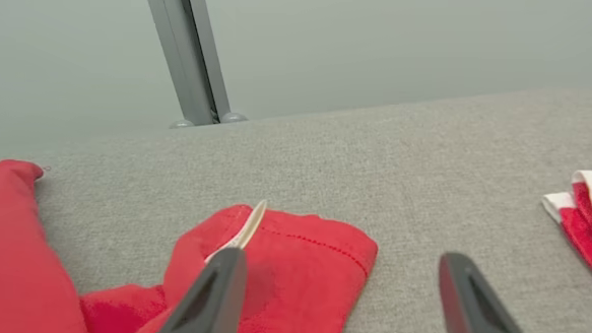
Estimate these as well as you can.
Order the point at (401, 308) and the point at (335, 46) by distance to the camera: which is closest? Use a full sentence. Between the point at (401, 308) and the point at (335, 46), the one that comes first in depth is the point at (401, 308).
Order the point at (293, 108) and the point at (404, 317) by distance to the camera: which is closest? Use a full sentence. Between the point at (293, 108) and the point at (404, 317), the one that comes first in depth is the point at (404, 317).
Order the point at (467, 78) and the point at (497, 326) by distance to the camera: which is closest? Use a full sentence. Between the point at (467, 78) and the point at (497, 326), the one that comes first in depth is the point at (497, 326).
how far is the point at (293, 108) from the point at (467, 78) in real life
Use centimetres. Round it. Use a full sentence. The distance from the point at (467, 78) to the point at (293, 108) is 23 cm.
Camera-to-point at (79, 75) range? Use centimetres. Round it. Use a full sentence. The point at (79, 75) is at a depth of 68 cm.
Straight-line distance, the point at (79, 75) to the point at (497, 326)? Use centimetres. Round it. Use a full sentence. Taking depth into account, the point at (79, 75) and the point at (497, 326) are 68 cm apart.
How far apart are the point at (335, 46) and the point at (404, 317) in real space, point to point? Use centimetres. Round it. Use a full sentence. A string stretched from the point at (335, 46) to the point at (404, 317) would measure 51 cm.
